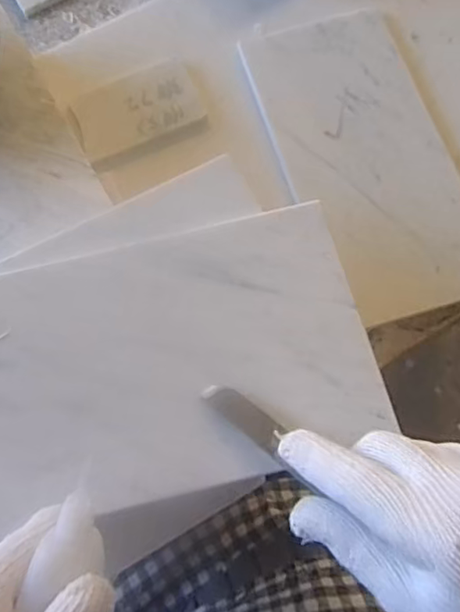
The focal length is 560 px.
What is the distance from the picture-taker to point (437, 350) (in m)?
1.353

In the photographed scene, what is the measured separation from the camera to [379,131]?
531mm

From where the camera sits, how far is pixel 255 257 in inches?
14.12

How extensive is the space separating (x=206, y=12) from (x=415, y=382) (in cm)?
102.3

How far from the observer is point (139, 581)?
49.4 centimetres

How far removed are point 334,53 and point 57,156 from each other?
0.988 feet

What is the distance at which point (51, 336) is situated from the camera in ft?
1.108

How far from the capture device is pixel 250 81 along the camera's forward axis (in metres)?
0.531

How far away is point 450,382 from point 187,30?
1061 mm

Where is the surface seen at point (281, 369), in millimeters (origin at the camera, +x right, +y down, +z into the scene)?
(29, 36, 349)

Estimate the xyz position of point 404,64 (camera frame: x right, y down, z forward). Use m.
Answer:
(0.173, -0.243, 0.552)

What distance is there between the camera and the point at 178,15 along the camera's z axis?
0.548 meters

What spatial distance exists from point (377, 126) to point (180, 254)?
288mm

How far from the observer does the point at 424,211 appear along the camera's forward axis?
51.9cm

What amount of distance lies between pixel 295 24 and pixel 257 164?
0.168m

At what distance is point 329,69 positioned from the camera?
0.540 metres

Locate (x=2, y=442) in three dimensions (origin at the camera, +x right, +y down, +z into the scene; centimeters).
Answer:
(-13.2, 7.7, 32.6)
